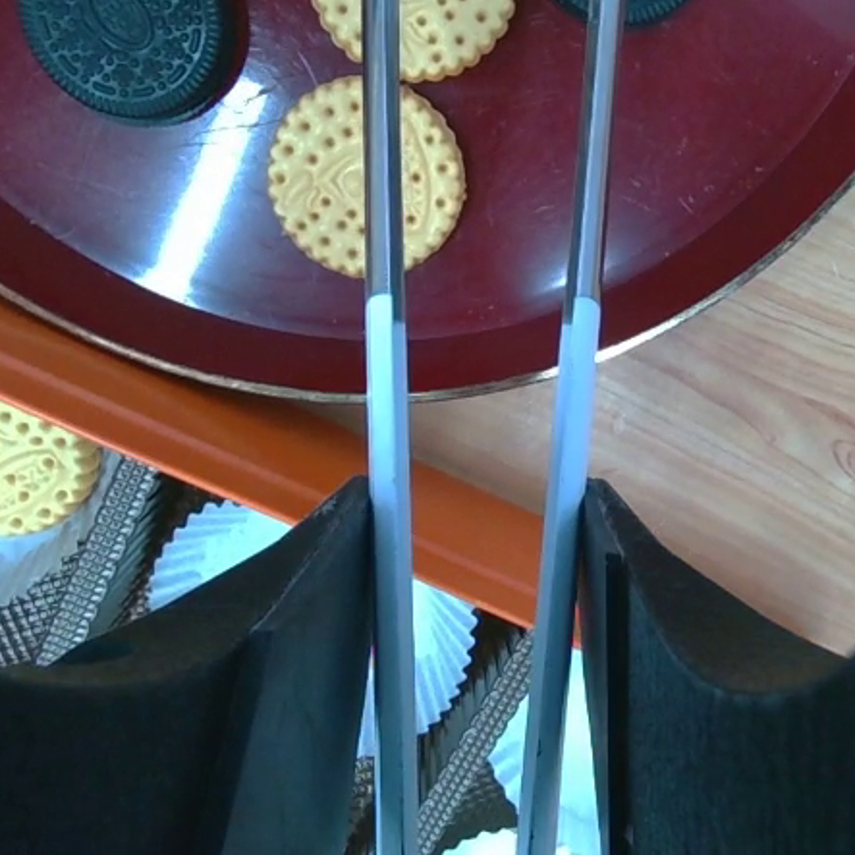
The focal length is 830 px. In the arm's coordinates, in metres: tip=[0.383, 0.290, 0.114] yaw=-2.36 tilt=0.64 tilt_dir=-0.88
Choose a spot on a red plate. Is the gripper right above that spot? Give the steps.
Red plate: pixel (103, 217)
Going straight down, the gripper lands at: (474, 409)
Offset right in the image: about -0.095 m
Offset up in the image: about 0.046 m
Image right, in the arm's axes = (cos(yaw), sin(yaw)) = (cos(-2.36), sin(-2.36)) = (-0.710, -0.704)
Image up, in the arm's axes = (-sin(yaw), cos(yaw)) = (0.704, -0.710)
Move = offset right * image right + offset up * image up = -0.095 * (-0.710, -0.704) + 0.046 * (0.704, -0.710) = (0.100, 0.034) m
Target = tip + move = (0.383, 0.290) + (0.100, 0.034) = (0.483, 0.324) m
Length of the move = sqrt(0.100^2 + 0.034^2) = 0.106 m
Lined up (within 0.02 m)? 0.106 >= 0.02, so no
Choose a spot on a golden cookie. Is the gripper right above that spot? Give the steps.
Golden cookie: pixel (6, 469)
Going straight down, the gripper lands at: (474, 409)
Offset right in the image: about -0.122 m
Offset up in the image: about -0.018 m
Image right, in the arm's axes = (cos(yaw), sin(yaw)) = (cos(-2.36), sin(-2.36)) = (-0.710, -0.704)
Image up, in the arm's axes = (-sin(yaw), cos(yaw)) = (0.704, -0.710)
Move = offset right * image right + offset up * image up = -0.122 * (-0.710, -0.704) + (-0.018) * (0.704, -0.710) = (0.074, 0.099) m
Target = tip + move = (0.383, 0.290) + (0.074, 0.099) = (0.457, 0.389) m
Length of the move = sqrt(0.074^2 + 0.099^2) = 0.124 m
Lined up (within 0.02 m)? 0.124 >= 0.02, so no
